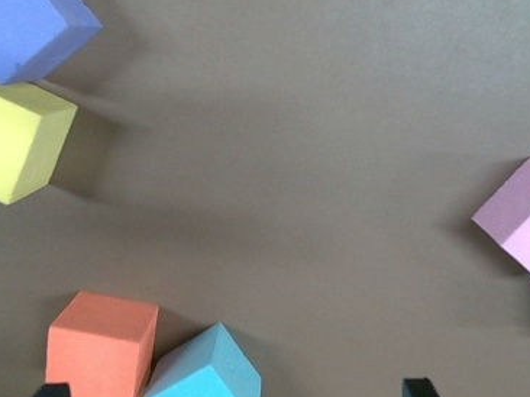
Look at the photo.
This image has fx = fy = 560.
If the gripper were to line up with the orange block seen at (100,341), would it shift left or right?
Left.
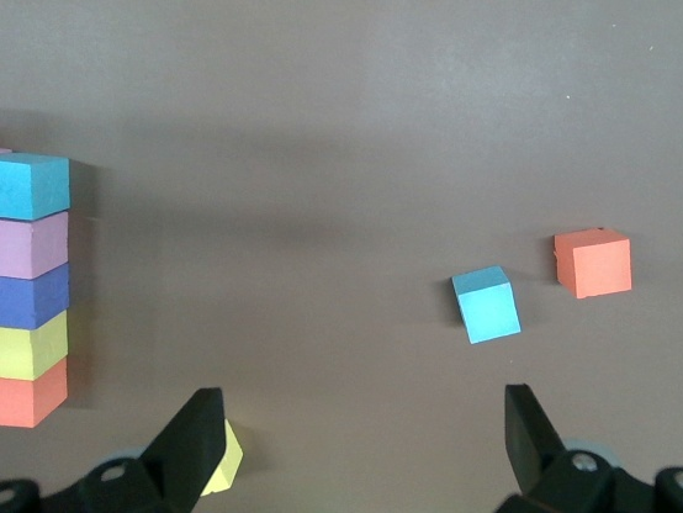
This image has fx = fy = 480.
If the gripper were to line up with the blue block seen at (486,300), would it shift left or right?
Right.
